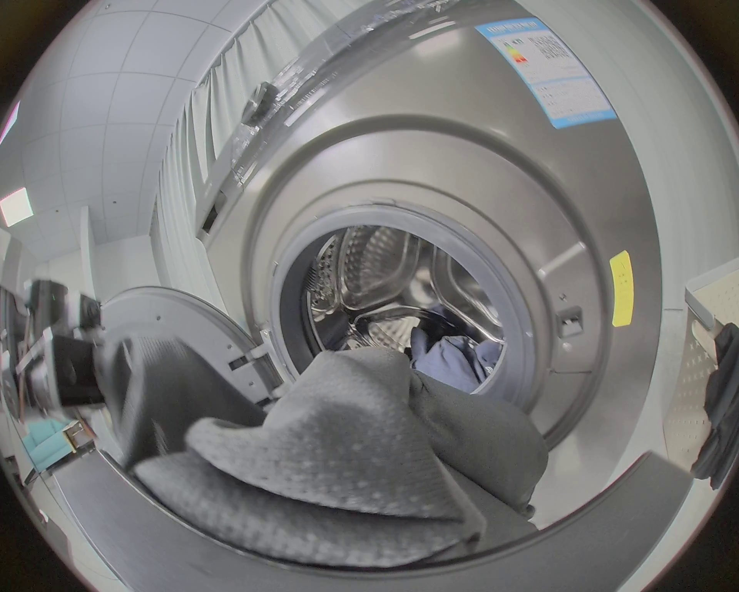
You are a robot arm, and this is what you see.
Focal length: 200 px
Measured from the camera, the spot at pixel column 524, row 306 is 127 mm away.
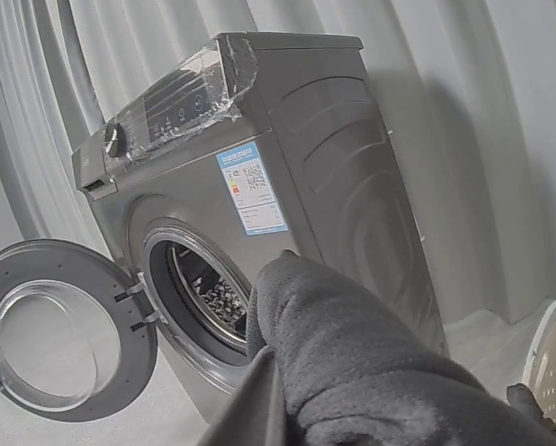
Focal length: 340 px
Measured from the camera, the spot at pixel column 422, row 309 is 691 mm away.
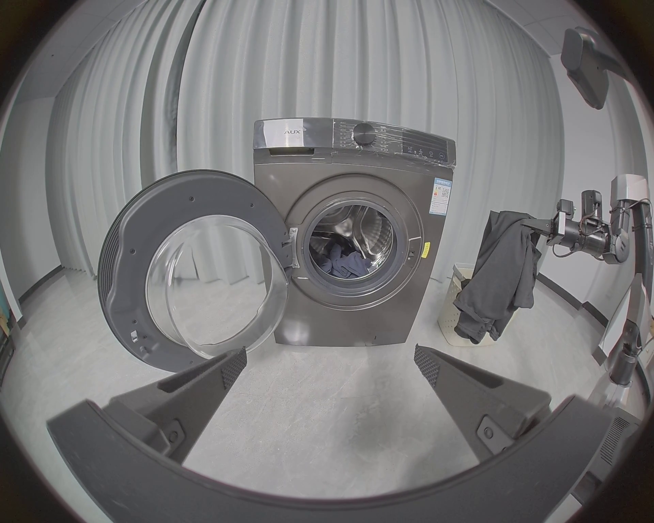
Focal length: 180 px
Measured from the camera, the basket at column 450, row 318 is 737 mm away.
